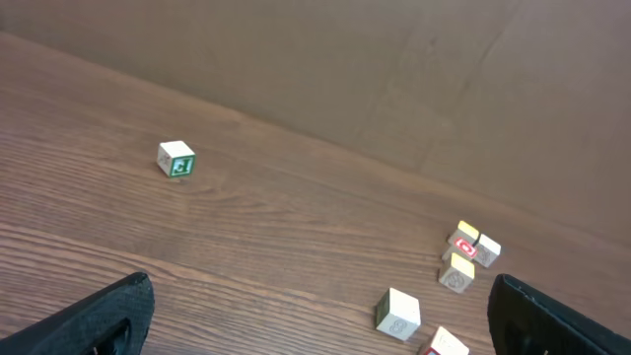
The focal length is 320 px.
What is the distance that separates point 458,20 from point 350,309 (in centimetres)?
49.3

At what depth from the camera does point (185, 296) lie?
259mm

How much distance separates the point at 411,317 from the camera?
11.41 inches

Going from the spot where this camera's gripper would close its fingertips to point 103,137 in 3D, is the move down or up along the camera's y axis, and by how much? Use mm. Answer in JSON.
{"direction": "up", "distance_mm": 83}

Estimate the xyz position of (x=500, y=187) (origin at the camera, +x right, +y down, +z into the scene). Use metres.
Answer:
(0.404, 0.021, 0.700)

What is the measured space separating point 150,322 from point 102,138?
37.8 centimetres

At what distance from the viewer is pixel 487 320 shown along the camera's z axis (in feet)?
0.287

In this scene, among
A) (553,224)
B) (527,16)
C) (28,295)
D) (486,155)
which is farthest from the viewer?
(553,224)

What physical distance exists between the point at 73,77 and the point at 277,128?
32.3cm

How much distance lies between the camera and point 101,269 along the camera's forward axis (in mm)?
250

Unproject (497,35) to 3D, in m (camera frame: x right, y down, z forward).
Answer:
(0.309, -0.245, 0.543)

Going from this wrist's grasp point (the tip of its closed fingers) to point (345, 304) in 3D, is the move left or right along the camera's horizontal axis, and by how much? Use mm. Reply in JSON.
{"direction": "right", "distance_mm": 29}

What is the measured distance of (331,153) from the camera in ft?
1.952

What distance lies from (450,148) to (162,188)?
538 millimetres

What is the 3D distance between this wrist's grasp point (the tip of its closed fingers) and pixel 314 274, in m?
0.244

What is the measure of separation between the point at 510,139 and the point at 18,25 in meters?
0.922

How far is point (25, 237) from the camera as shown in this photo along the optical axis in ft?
0.816

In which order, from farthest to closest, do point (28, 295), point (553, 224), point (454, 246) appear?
point (553, 224) → point (454, 246) → point (28, 295)

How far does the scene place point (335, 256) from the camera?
14.38 inches

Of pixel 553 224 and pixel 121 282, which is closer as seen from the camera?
pixel 121 282

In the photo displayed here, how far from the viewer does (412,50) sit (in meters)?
0.555

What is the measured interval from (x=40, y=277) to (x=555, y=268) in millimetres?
688

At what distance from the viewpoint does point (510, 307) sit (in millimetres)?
80

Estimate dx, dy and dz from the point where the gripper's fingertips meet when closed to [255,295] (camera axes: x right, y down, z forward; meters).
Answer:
(-0.053, 0.070, 0.189)

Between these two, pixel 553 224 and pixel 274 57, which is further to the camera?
pixel 553 224

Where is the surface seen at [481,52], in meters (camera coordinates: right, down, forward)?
(0.289, -0.220, 0.557)

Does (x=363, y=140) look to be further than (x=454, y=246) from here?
Yes
